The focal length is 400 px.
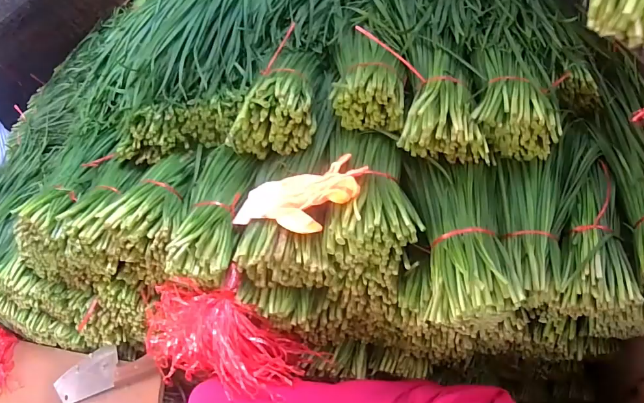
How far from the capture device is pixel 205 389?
47.5 cm

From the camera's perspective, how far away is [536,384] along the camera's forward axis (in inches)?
26.96

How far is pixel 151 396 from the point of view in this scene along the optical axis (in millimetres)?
546

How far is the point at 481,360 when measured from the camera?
2.227 feet

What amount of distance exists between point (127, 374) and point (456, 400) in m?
0.512

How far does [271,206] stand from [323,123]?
0.516 feet

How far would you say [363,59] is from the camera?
564 mm

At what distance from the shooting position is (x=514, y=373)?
668 millimetres

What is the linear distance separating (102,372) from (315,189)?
0.499 metres

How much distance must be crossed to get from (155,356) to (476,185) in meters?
0.521

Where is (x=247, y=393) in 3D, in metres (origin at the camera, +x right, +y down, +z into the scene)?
(-0.097, 0.234, 0.448)

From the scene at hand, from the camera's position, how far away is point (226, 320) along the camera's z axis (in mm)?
464

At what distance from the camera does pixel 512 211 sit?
465 mm

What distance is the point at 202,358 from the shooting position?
47.9 cm

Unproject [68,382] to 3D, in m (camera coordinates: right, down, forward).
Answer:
(-0.488, 0.313, 0.583)

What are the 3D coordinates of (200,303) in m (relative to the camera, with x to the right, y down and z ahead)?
(-0.158, 0.127, 0.487)
